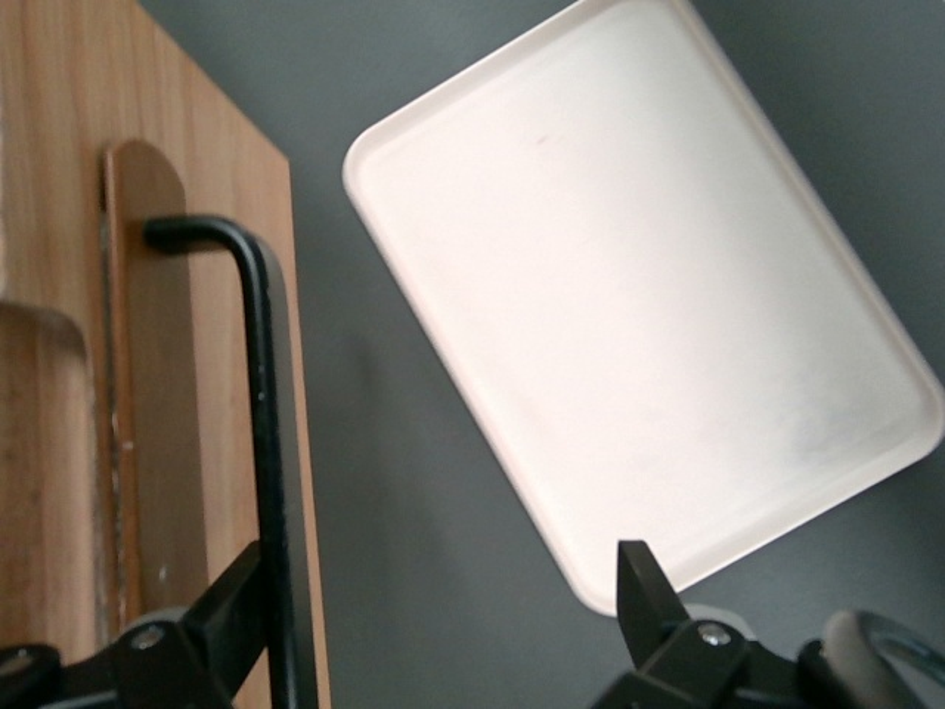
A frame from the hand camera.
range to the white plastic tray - 38.8 cm
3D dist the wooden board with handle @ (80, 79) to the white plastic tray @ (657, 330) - 33.4 cm
